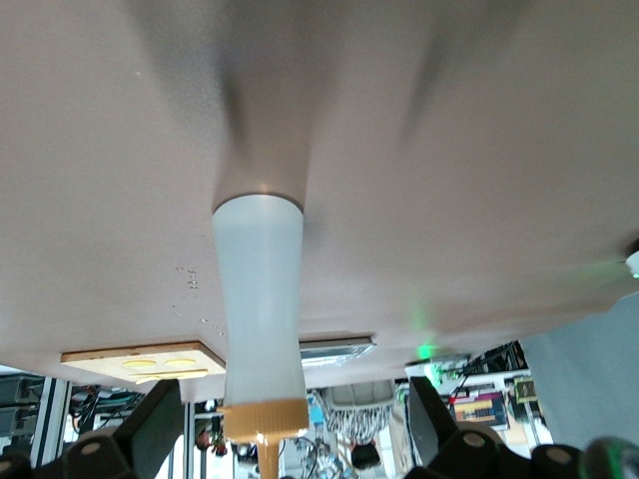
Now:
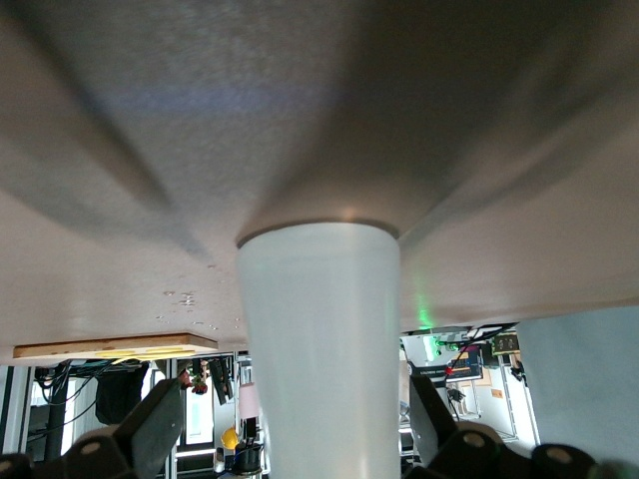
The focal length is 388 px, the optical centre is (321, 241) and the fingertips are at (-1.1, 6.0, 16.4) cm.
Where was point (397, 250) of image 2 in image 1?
[299, 218]
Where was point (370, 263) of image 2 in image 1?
[277, 227]
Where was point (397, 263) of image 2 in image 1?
[297, 229]
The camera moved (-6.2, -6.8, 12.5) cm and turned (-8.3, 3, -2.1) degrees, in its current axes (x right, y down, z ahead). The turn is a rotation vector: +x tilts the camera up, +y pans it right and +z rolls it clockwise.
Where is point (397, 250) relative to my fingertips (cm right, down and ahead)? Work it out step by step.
In image 1: (299, 218)
Lens distortion: small
Without the rotation = (299, 218) rotated by (8.3, -3, 2.1) degrees = (280, 159)
Shift in x = 280 - 397 = -117 px
Pixels from centre = 280 - 321 = -41 px
Depth = (focal length × move right - pixels from centre × move ahead) / shift = (388 × (-6.2) - (-41) × 12.5) / (-117) = (-2405.6 - (-512.5)) / (-117) = -1893.1 / (-117) = 16.2 cm
Right of the camera = (x - centre x) × depth / focal length = (397 - 321) × 16.2 / 388 = 3.2 cm
Down from the camera = (y - centre y) × depth / focal length = (250 - 241) × 16.2 / 388 = 0.4 cm
From the fingertips = (right, down, depth) - fingertips = (3.2, 0.4, 16.2) - (-1.1, 6.0, 16.4) = (4.3, -5.6, -0.2) cm
Would closing now pinch that exact spot? no
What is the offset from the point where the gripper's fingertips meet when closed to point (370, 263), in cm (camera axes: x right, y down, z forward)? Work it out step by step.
In image 1: (277, 227)
Lens distortion: small
Without the rotation = (277, 227) rotated by (8.3, -3, 2.1) degrees = (257, 168)
Shift in x = 257 - 370 = -113 px
Pixels from centre = 257 - 321 = -64 px
Depth = (focal length × move right - pixels from centre × move ahead) / shift = (388 × (-6.2) - (-64) × 12.5) / (-113) = (-2405.6 - (-800)) / (-113) = -1605.6 / (-113) = 14.2 cm
Right of the camera = (x - centre x) × depth / focal length = (370 - 321) × 14.2 / 388 = 1.8 cm
Down from the camera = (y - centre y) × depth / focal length = (263 - 241) × 14.2 / 388 = 0.8 cm
From the fingertips = (right, down, depth) - fingertips = (1.8, 0.8, 14.2) - (-1.1, 6.0, 16.4) = (2.9, -5.2, -2.2) cm
Would closing now pinch that exact spot? no
